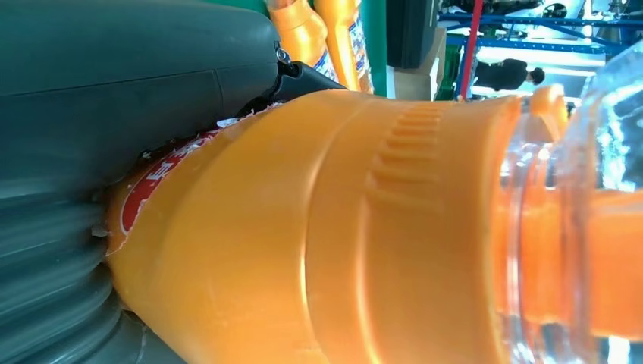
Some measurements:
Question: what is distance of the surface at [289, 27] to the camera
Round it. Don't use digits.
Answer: thirty-nine centimetres

